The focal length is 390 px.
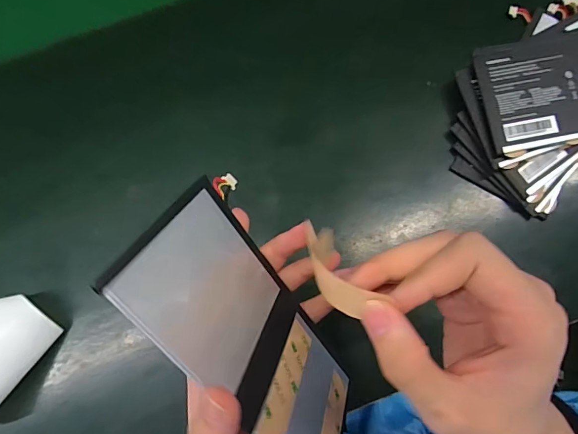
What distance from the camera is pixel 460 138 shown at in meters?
0.326

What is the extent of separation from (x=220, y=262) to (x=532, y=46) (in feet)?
1.006

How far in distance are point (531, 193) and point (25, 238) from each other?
0.426 m

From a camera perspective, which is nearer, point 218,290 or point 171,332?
point 171,332

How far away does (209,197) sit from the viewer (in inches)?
8.42

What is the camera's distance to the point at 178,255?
184 mm

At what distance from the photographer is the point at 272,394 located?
19.7 centimetres

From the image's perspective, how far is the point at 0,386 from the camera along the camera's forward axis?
1.044 ft

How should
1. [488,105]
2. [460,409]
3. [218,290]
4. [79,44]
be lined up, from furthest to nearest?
[79,44] → [488,105] → [218,290] → [460,409]

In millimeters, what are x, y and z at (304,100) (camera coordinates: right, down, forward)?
(17, -102, 368)

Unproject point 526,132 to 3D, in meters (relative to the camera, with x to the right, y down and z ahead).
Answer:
(0.191, -0.066, 0.302)

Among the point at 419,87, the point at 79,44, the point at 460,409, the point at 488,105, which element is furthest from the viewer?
the point at 79,44

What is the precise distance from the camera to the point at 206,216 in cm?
20.8

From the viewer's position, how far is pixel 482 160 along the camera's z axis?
314 mm

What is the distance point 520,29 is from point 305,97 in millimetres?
202

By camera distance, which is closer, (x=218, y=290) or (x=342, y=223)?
(x=218, y=290)

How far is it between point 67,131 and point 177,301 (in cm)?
27.2

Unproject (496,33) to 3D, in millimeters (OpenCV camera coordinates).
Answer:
(189, -163, 353)

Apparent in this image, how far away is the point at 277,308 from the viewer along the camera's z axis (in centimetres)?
22.8

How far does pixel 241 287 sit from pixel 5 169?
0.283m

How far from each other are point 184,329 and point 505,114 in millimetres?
288

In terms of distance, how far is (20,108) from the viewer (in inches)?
15.19

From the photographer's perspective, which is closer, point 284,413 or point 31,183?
point 284,413
